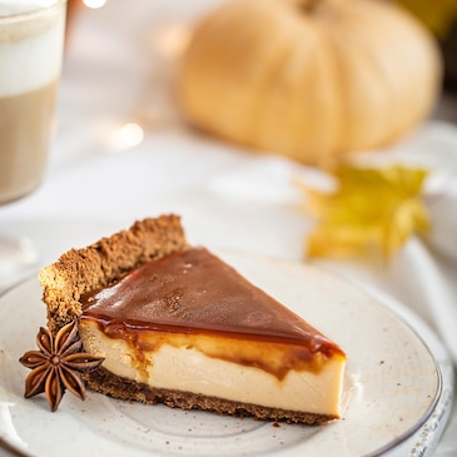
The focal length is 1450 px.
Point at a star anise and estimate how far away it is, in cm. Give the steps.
Pixel: (58, 364)
Edges: (30, 397), (77, 324)
Apparent size = sqrt((77 - 30)^2 + (397 - 324)^2) = 87 px
Real size ≈ 3.2 cm
Distance from the camera = focal length * real size / apparent size = 1450 * 3.2 / 87 = 53.3 cm
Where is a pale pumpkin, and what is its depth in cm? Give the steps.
Pixel: (311, 70)
Edges: (180, 73), (441, 68)
Apparent size = sqrt((441 - 180)^2 + (73 - 68)^2) = 261 px
Real size ≈ 15.9 cm
Distance from the camera = focal length * real size / apparent size = 1450 * 15.9 / 261 = 88.3 cm
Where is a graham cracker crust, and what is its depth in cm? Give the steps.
Pixel: (193, 401)
Edges: (85, 381), (336, 418)
Apparent size = sqrt((336 - 85)^2 + (418 - 381)^2) = 254 px
Real size ≈ 9.7 cm
Distance from the camera = focal length * real size / apparent size = 1450 * 9.7 / 254 = 55.4 cm
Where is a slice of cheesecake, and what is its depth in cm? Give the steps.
Pixel: (190, 331)
Edges: (45, 268), (338, 396)
Apparent size = sqrt((338 - 45)^2 + (396 - 268)^2) = 320 px
Real size ≈ 12.2 cm
Distance from the camera = focal length * real size / apparent size = 1450 * 12.2 / 320 = 55.3 cm
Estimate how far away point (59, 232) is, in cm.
72.0
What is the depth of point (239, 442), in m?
0.528
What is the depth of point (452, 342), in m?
0.624
